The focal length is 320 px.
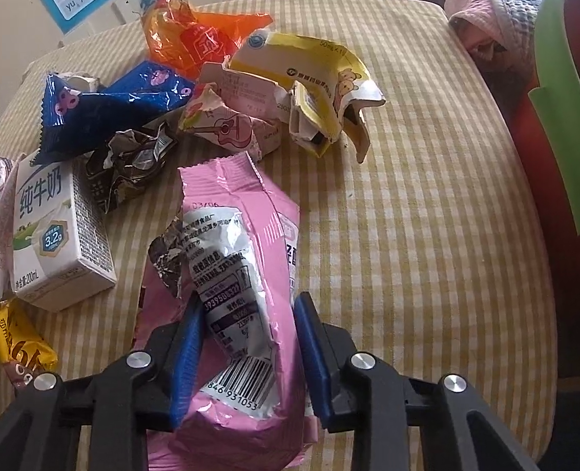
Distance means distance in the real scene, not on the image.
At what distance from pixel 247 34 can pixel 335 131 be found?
142mm

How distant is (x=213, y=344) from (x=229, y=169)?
0.073 m

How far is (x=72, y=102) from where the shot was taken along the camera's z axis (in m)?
0.119

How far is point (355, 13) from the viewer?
25.5 centimetres

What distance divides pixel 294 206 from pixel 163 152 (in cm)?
9.1

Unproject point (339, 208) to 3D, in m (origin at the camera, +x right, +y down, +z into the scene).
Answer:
(0.027, -0.014, 0.170)

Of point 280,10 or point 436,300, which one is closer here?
point 436,300

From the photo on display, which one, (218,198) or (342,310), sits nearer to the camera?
(218,198)

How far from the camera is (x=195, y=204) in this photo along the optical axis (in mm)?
113

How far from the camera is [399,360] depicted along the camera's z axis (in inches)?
5.37

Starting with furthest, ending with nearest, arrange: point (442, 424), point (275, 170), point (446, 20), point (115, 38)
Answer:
point (115, 38), point (446, 20), point (275, 170), point (442, 424)

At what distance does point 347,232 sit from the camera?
0.164 m

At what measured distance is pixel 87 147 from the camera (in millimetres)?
150

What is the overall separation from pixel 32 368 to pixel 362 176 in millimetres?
224

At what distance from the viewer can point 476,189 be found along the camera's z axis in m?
0.168

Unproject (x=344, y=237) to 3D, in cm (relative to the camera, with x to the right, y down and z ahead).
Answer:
(2.9, 0.1, 16.3)

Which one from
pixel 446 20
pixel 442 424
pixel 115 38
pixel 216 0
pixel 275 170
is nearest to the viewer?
pixel 442 424

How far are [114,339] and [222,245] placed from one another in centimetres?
10.3

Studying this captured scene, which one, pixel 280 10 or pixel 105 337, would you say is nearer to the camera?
pixel 105 337

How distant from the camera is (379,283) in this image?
0.499 feet

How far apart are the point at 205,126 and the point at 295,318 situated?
0.116 meters

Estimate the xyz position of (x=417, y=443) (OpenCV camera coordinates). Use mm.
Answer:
(65, 99, 118)

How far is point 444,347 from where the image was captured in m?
0.136
